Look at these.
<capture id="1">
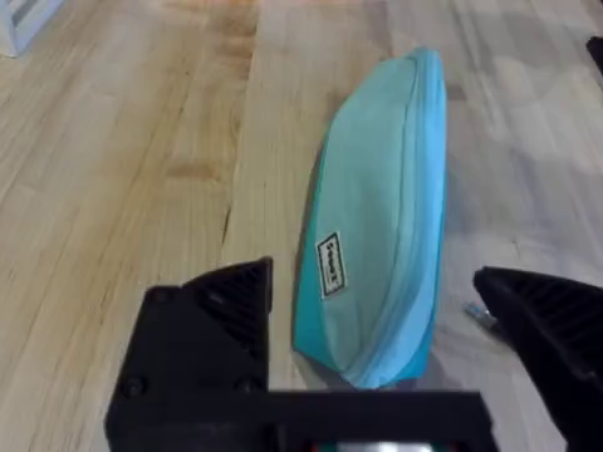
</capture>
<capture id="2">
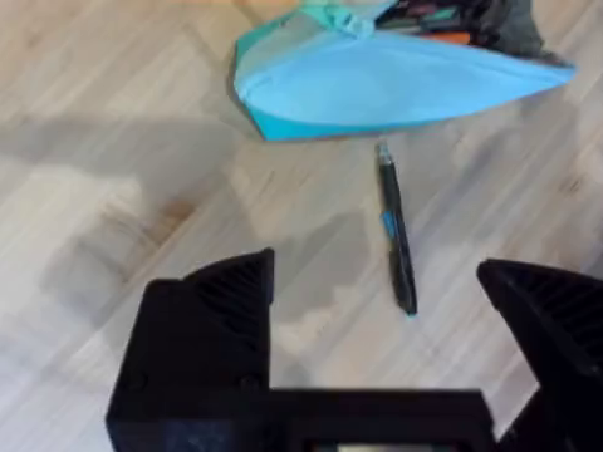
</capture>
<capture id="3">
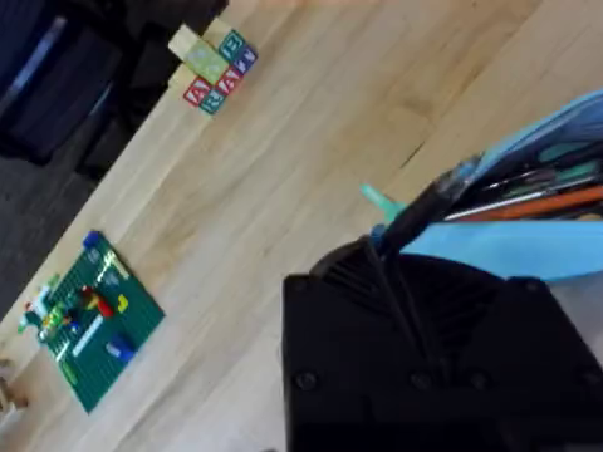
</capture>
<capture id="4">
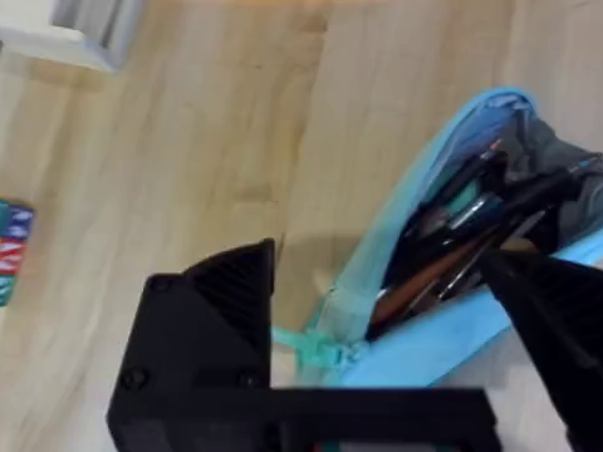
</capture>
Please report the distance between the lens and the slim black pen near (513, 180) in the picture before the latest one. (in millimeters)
380 millimeters

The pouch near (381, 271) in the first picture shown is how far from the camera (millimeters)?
217 millimeters

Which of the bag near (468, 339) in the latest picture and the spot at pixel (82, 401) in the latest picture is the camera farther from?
The spot at pixel (82, 401) in the latest picture

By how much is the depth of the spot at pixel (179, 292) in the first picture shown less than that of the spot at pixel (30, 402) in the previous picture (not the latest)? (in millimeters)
453 millimeters

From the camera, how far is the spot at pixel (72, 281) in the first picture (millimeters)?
254 millimeters

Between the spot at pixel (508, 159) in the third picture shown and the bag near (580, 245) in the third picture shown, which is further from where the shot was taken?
The spot at pixel (508, 159) in the third picture shown

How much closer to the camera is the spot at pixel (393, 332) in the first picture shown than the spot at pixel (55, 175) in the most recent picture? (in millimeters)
181 millimeters

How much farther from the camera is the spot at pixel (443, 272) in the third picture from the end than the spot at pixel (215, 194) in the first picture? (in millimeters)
88 millimeters

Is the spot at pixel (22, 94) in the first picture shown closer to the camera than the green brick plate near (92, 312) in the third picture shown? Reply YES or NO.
YES

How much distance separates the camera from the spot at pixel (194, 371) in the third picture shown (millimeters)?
499 millimeters

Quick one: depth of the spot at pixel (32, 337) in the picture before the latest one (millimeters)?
609 millimeters

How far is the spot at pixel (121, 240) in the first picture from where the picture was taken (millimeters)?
276 millimeters

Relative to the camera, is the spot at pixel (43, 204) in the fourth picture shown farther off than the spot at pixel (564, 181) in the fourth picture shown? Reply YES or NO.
YES

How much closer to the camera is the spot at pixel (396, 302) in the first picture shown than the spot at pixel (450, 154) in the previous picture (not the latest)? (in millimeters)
228 millimeters

